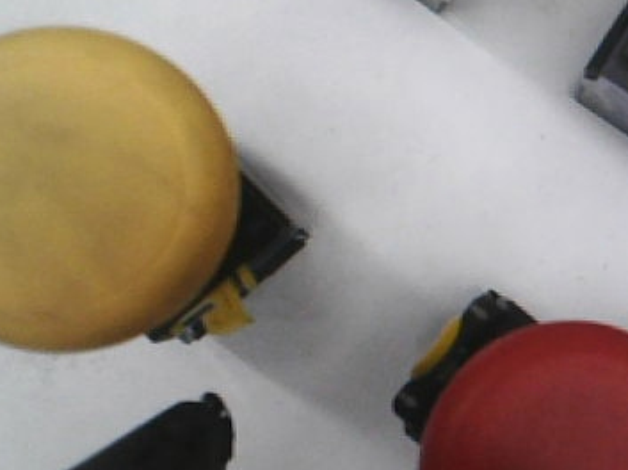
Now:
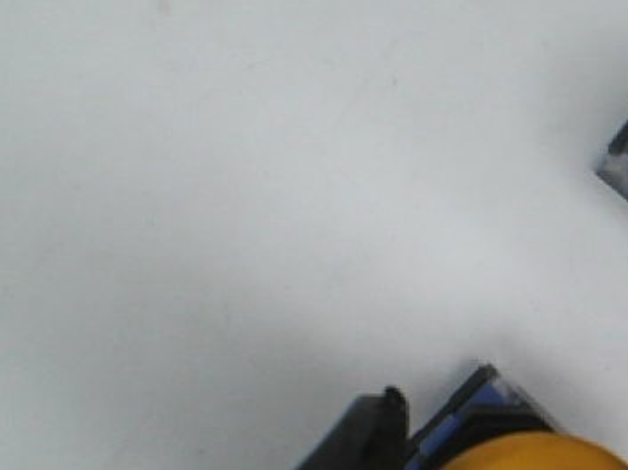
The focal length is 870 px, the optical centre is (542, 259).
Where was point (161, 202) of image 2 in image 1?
out of view
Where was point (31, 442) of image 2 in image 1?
out of view
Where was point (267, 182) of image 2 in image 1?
out of view
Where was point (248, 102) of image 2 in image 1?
out of view
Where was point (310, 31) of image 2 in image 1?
out of view
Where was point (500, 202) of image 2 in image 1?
out of view
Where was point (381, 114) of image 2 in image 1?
out of view
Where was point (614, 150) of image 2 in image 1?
out of view
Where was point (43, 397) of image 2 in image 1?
out of view
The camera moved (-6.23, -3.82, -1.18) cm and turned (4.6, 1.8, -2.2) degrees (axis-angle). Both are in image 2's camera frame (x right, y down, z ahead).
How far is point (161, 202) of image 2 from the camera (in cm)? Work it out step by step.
Same point in image 1: out of view, so can't triangulate
Depth ≈ 17.6 cm
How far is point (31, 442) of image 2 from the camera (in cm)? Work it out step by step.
Same point in image 1: out of view, so can't triangulate
Depth ≈ 16.7 cm
